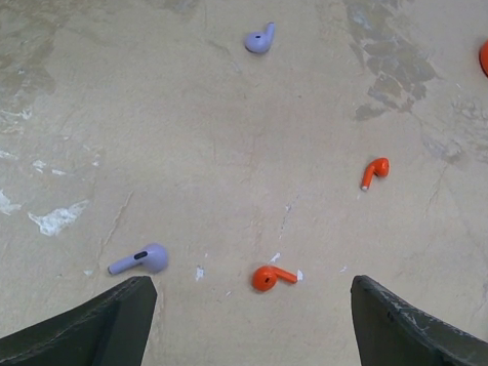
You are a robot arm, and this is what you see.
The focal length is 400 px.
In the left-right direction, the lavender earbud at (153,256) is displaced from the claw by 0.059 m left.
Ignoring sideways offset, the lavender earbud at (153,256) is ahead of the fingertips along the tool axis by 0.057 m.
